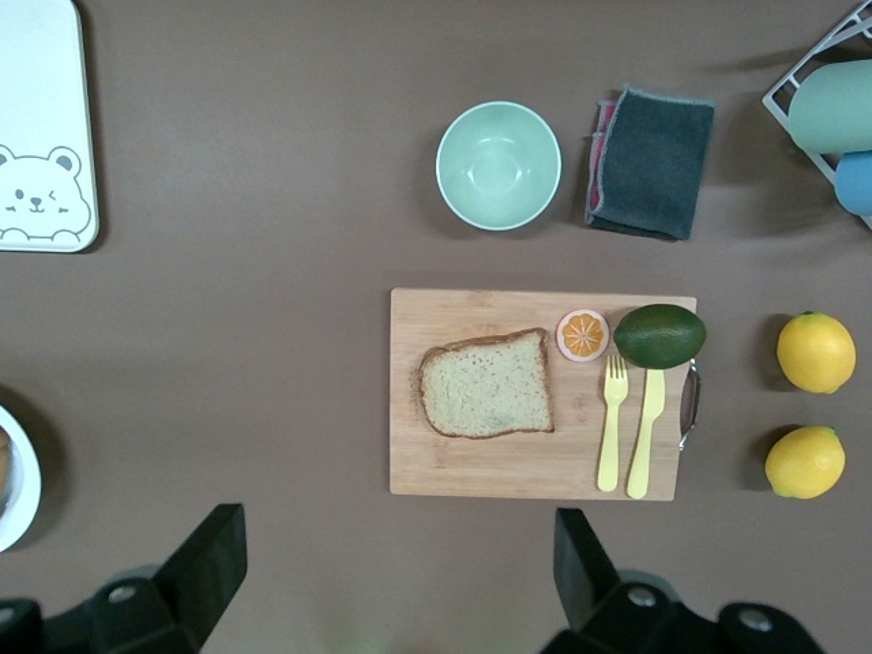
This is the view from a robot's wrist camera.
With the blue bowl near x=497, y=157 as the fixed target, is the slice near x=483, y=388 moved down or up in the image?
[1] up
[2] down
[1]
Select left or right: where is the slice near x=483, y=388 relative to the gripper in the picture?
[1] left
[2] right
[2]
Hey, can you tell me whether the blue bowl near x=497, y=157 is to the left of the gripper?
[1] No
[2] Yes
[1]
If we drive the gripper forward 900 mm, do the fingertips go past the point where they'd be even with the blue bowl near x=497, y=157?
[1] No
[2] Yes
[2]
